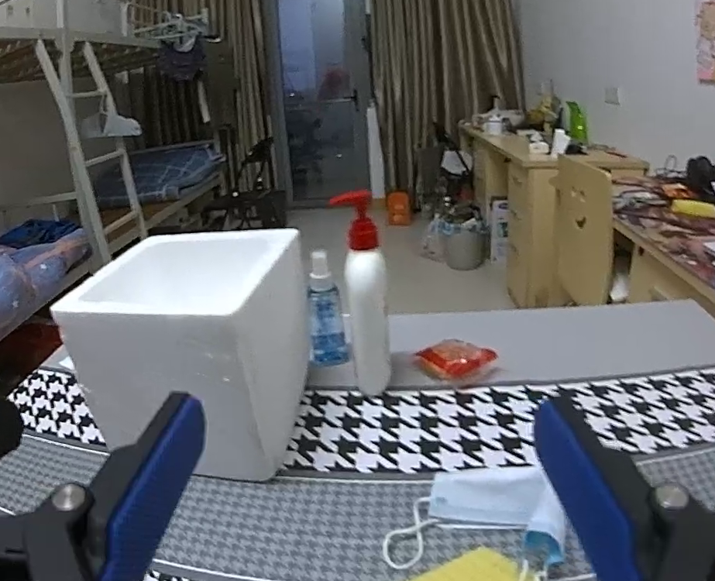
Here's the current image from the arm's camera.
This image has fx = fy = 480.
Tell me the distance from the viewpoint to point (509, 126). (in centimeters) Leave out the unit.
273.3
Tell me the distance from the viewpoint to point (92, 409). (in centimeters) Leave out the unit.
36.1
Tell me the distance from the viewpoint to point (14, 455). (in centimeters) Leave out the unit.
37.9
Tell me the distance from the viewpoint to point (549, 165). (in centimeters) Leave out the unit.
171.7
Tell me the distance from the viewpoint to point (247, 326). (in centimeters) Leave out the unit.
31.9
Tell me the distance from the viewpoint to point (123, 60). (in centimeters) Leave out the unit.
268.3
